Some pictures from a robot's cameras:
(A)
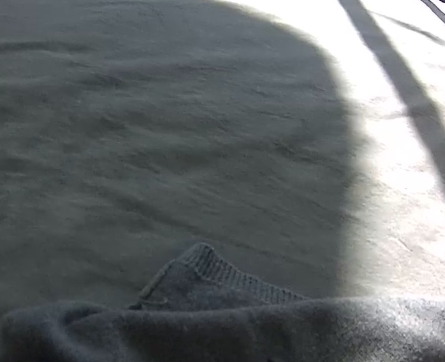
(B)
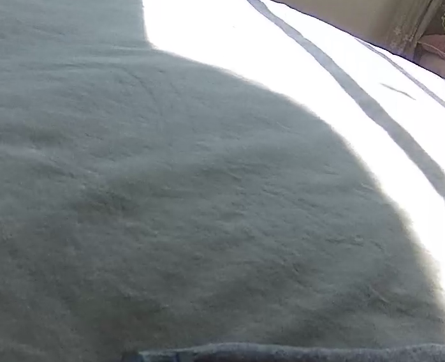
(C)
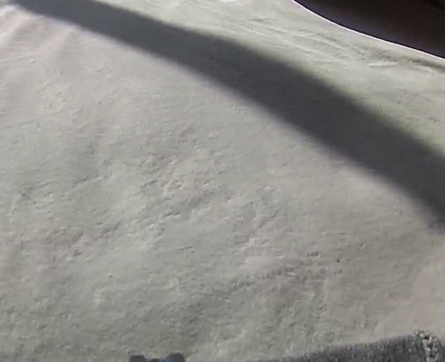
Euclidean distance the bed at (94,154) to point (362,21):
42 cm
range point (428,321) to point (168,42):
32 cm
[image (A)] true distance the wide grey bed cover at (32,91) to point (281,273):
22 cm
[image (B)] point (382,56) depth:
114 cm
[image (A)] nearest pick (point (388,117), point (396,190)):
point (396,190)
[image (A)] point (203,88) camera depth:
40 cm
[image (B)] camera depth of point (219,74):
47 cm
